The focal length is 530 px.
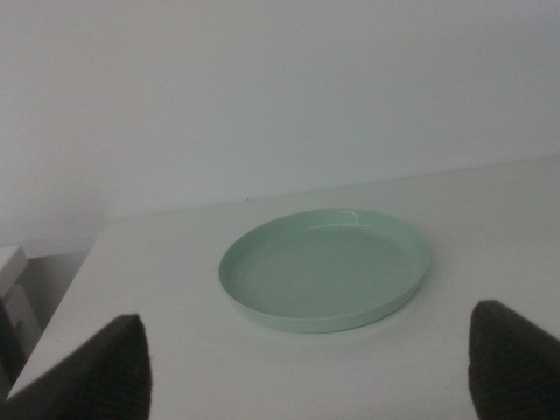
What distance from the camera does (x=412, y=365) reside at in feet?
1.115

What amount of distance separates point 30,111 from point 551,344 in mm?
604

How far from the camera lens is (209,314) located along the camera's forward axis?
17.02 inches

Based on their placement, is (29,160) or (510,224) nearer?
(510,224)

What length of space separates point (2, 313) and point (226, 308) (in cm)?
17.5

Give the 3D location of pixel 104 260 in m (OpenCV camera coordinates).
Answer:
(-0.181, 0.053, 0.556)

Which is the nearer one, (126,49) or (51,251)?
(126,49)

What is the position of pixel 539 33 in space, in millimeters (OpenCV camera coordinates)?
(276, -188, 554)

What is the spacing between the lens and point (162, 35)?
1.817 ft

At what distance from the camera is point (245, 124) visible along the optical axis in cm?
59.6

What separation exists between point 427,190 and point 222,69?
0.862 ft

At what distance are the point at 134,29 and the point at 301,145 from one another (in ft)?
0.698

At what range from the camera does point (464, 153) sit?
0.615 meters

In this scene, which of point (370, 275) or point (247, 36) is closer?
point (370, 275)

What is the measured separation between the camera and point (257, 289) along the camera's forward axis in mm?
452

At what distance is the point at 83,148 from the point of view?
0.608 meters

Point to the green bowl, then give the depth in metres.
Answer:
[327, 270], 0.464 metres

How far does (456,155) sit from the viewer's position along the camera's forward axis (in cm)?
61.6
